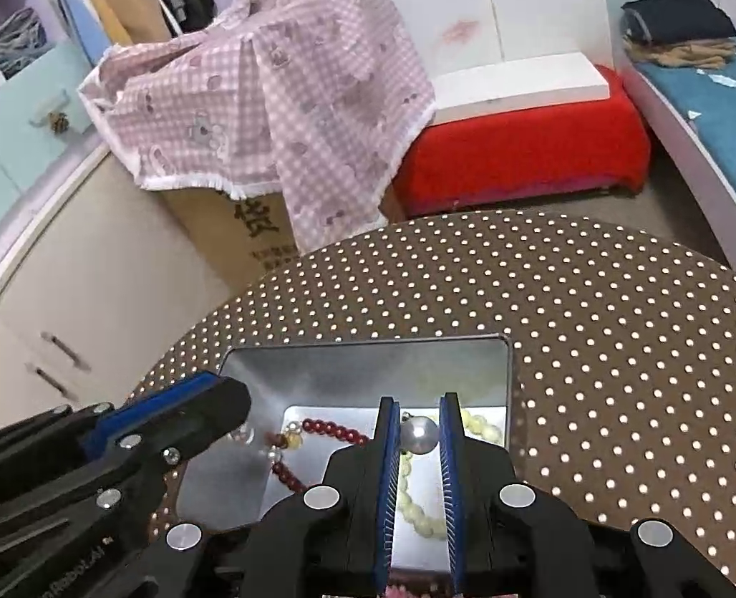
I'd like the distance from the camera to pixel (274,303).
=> It's roughly 34.7 cm from the lens.
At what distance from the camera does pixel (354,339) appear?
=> Pixel (354,339) sits about 29.1 cm away.
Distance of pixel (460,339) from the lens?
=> Maybe 17.7 cm.
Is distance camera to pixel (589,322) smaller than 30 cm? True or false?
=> true
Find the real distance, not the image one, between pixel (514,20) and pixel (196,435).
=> It's about 150.3 cm.
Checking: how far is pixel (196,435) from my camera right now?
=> Approximately 12.9 cm.
